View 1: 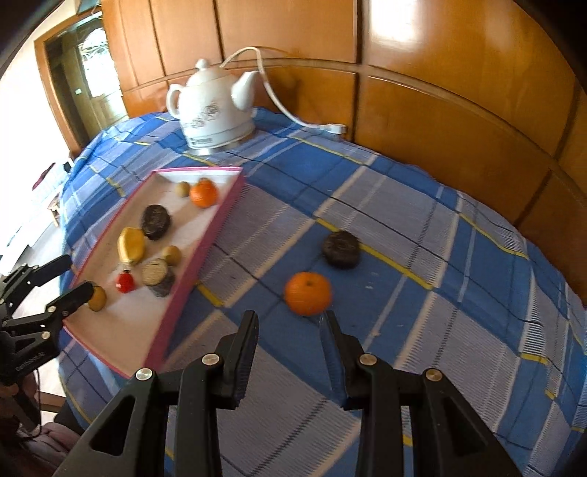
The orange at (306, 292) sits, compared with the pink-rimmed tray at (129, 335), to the right in the photo.
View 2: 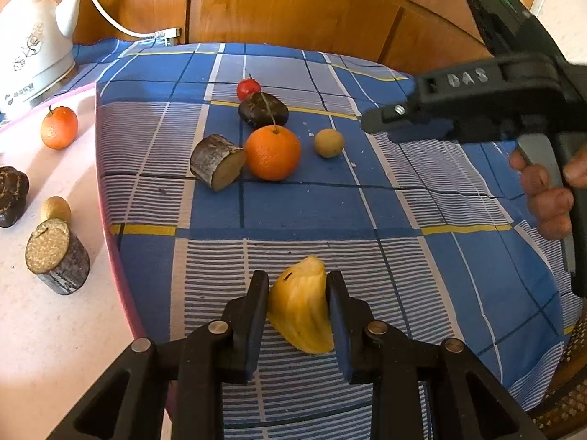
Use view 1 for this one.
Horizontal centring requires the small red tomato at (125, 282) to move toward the right.
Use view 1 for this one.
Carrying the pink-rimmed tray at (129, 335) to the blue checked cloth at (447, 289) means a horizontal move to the right in the frame.
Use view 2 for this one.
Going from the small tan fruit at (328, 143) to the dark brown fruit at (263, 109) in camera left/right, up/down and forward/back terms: 55 millimeters to the left, 32 millimeters up and 2 millimeters forward.
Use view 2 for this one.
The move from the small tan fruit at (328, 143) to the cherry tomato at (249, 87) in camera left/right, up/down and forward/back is 75 millimeters to the left, 68 millimeters up and 28 millimeters forward.
